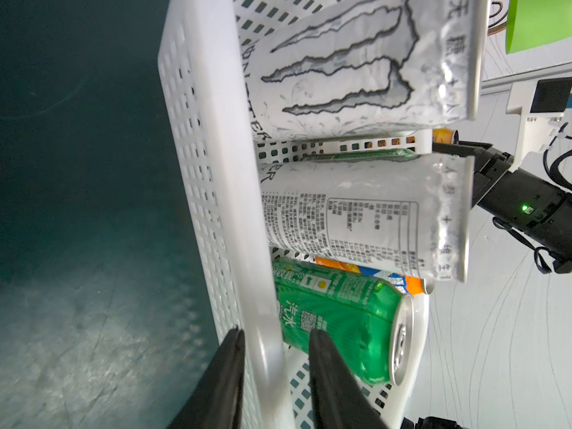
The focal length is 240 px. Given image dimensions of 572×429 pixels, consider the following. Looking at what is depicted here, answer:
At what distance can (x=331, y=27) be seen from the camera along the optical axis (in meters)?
0.093

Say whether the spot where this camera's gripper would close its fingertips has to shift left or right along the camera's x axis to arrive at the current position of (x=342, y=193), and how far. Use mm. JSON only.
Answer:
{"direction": "right", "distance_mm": 30}

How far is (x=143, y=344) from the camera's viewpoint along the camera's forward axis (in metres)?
0.147

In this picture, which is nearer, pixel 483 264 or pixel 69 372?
pixel 69 372

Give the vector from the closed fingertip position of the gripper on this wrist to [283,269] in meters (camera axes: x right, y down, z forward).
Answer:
(0.000, -0.005, 0.102)

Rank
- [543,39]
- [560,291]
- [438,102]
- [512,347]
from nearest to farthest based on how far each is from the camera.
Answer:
1. [438,102]
2. [543,39]
3. [560,291]
4. [512,347]

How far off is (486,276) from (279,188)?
77.5 cm

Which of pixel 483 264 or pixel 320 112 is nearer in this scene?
pixel 320 112

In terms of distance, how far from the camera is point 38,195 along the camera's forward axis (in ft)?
0.344

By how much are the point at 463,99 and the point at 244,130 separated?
0.252ft

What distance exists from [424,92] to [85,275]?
6.72 inches

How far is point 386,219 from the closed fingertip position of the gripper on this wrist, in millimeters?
65

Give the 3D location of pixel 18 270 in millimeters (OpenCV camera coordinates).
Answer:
(-118, 23, 103)

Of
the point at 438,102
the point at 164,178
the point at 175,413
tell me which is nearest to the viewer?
the point at 438,102

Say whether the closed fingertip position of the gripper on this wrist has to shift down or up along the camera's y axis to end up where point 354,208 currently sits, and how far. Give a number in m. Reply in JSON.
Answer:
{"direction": "up", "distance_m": 0.050}

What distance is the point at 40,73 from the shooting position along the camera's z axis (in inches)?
4.00

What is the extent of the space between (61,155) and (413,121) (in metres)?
0.158

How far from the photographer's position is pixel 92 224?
122 millimetres

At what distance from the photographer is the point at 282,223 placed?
138mm

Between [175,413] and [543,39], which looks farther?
[543,39]

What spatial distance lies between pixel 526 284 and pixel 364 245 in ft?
2.538

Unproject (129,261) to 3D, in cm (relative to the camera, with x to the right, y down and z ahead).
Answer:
(-9.0, 2.5, 13.6)

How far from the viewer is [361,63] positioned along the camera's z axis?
88mm

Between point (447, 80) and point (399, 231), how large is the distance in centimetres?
5.3

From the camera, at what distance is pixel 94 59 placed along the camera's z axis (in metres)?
0.116

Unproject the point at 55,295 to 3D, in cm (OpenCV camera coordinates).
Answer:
(-11.1, 3.7, 11.3)

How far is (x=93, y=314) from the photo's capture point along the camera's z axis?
0.411 ft
